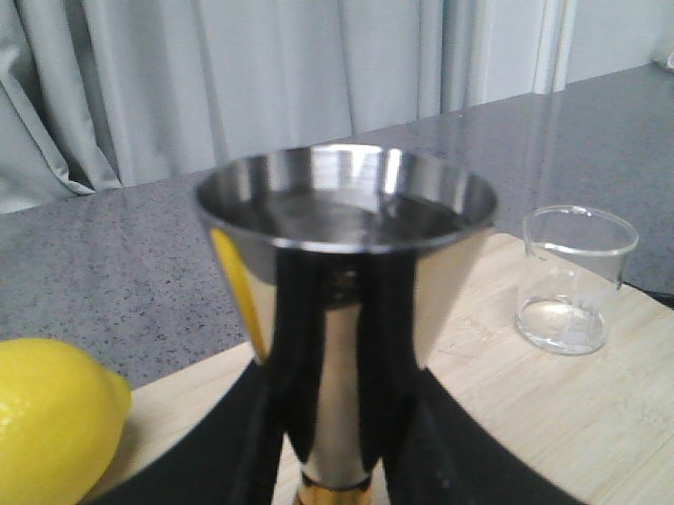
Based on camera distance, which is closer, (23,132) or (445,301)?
(445,301)

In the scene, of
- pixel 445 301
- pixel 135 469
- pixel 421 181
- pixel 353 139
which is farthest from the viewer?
pixel 353 139

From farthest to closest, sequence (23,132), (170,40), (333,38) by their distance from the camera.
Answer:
(333,38) → (170,40) → (23,132)

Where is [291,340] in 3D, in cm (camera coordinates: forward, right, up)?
(7.4, -0.7, -1.5)

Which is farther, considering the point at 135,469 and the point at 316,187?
the point at 135,469

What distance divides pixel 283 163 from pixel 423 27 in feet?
2.15

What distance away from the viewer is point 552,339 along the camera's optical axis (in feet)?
0.87

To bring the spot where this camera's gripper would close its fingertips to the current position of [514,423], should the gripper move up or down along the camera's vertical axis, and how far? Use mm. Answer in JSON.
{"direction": "down", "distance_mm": 49}

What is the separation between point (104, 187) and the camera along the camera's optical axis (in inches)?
20.69

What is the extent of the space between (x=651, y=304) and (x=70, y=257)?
401 millimetres

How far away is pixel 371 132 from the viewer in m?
0.69

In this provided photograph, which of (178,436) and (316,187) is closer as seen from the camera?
(316,187)

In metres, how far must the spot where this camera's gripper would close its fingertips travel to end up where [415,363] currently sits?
0.04

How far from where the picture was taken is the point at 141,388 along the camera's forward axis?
0.25m

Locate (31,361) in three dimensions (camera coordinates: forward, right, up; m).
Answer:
(0.174, -0.102, -0.043)

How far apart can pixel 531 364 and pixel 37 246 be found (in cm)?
38.2

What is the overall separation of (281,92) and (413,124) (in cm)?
20.0

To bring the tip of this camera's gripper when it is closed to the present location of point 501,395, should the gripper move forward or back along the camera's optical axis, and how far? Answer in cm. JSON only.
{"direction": "forward", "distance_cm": 12.1}

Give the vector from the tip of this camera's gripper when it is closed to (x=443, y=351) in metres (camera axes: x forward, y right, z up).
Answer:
(0.148, 0.054, -0.028)

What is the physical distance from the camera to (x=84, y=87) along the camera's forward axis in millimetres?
481

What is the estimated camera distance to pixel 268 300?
0.07 metres

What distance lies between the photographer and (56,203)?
0.50 meters

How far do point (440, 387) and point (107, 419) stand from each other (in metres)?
0.14

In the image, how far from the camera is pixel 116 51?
480 millimetres

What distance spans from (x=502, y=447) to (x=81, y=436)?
0.15 m

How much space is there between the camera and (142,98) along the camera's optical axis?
51.8cm

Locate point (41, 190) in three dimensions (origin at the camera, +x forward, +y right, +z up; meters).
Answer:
(0.497, -0.280, 0.038)
